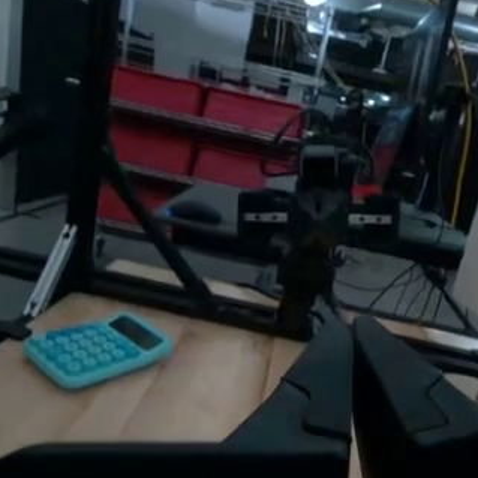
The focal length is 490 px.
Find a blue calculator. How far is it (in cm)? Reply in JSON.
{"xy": [84, 354], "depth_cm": 56.4}
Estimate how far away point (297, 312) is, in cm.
77.8
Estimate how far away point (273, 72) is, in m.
4.539
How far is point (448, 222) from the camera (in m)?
1.408
